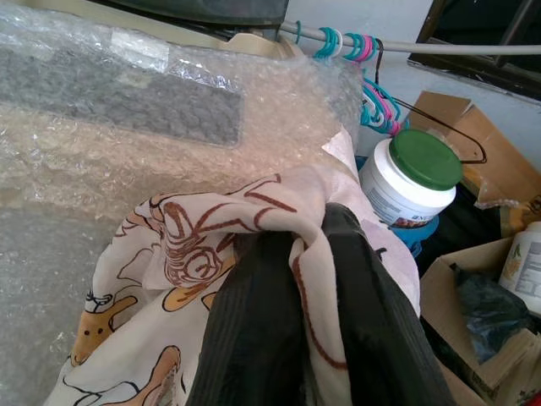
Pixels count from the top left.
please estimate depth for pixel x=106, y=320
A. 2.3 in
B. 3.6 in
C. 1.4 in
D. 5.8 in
D
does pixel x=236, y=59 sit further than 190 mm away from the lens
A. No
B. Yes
B
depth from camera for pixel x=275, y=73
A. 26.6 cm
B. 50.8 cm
A
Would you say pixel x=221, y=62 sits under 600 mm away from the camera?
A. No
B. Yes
B
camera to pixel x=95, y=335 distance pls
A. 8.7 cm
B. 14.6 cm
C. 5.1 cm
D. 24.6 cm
B
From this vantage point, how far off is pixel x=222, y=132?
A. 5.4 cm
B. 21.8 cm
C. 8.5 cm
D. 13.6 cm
B
